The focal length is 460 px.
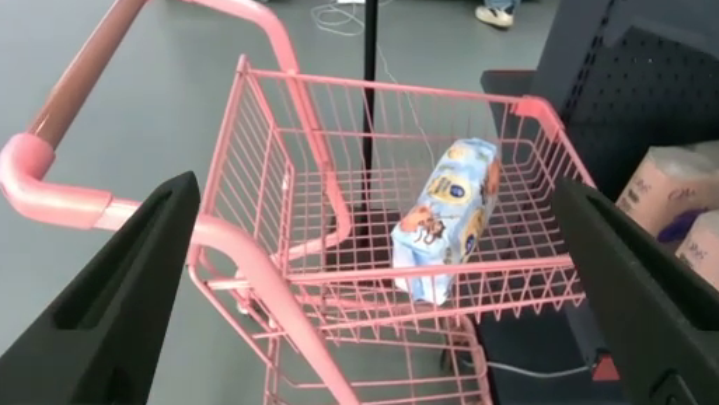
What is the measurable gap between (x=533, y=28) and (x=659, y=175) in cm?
208.9

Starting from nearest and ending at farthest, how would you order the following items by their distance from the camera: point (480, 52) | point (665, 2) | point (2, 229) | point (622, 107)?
point (665, 2) < point (622, 107) < point (2, 229) < point (480, 52)

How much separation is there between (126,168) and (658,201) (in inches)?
63.78

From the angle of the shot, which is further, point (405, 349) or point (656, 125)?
point (405, 349)

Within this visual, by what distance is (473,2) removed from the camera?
8.564 ft

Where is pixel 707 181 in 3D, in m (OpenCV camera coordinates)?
(0.466, -0.028, 0.640)

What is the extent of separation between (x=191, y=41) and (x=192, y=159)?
83.7cm

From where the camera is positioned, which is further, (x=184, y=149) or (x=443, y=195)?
(x=184, y=149)

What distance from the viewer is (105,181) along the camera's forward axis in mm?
1612

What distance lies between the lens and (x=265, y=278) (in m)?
0.43

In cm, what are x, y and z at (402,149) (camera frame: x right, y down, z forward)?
(15.3, -19.7, 172.6)

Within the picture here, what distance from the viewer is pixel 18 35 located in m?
2.18

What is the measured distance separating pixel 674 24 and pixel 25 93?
89.04 inches

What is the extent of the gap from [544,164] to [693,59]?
0.796ft

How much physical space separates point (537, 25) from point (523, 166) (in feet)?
6.45

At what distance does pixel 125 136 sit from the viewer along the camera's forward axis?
1770 millimetres

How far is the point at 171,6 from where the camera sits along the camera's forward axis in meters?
2.44

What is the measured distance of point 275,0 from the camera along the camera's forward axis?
100.00 inches

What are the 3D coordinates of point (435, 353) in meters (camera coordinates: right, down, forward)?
(0.183, 0.375, 1.151)

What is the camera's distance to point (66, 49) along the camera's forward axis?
212.2 cm

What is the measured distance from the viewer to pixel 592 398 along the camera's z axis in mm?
1002

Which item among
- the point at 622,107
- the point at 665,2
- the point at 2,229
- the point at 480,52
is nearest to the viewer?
the point at 665,2
